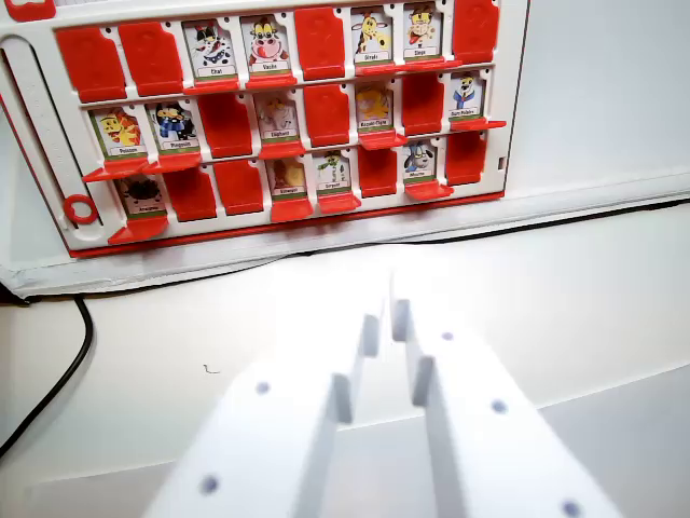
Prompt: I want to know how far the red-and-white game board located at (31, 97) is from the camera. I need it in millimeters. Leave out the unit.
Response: 207

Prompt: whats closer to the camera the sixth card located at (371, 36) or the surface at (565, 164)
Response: sixth card located at (371, 36)

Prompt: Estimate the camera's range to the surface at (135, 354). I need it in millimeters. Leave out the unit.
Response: 254

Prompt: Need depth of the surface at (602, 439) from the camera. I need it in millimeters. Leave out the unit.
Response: 254

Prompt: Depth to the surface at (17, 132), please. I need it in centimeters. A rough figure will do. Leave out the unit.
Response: 21

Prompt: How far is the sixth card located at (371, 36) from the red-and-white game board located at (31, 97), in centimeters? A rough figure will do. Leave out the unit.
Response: 20

